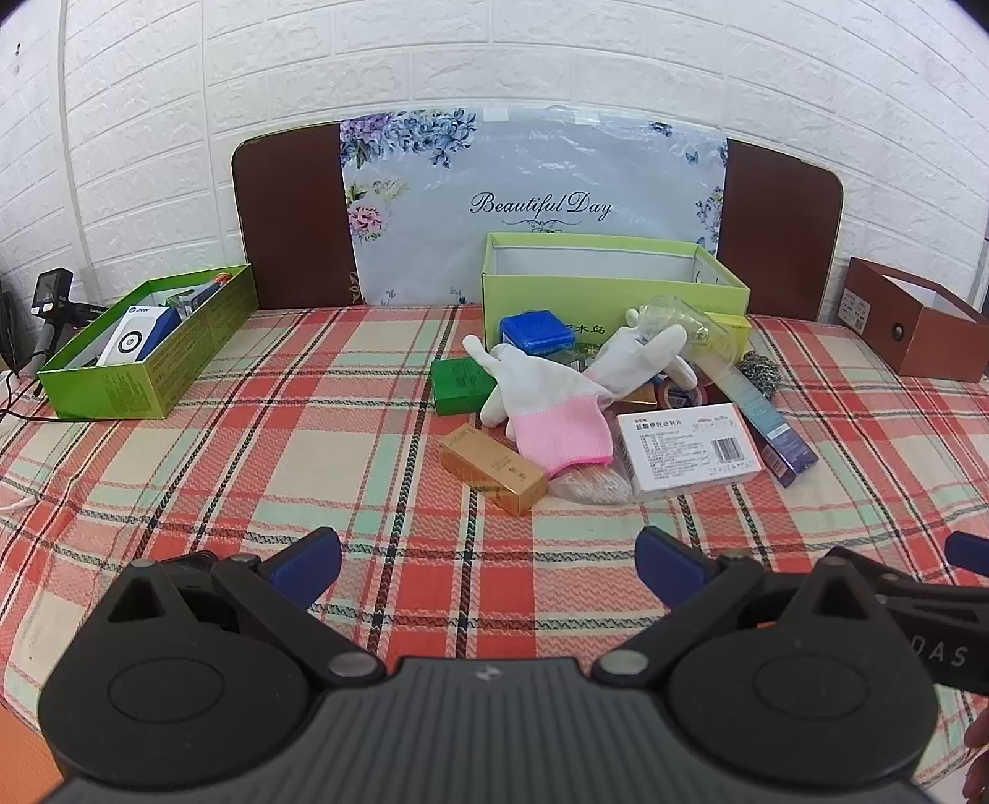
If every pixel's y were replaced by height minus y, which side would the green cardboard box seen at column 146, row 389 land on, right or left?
Left

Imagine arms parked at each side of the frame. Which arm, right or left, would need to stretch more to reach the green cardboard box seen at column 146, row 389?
Right

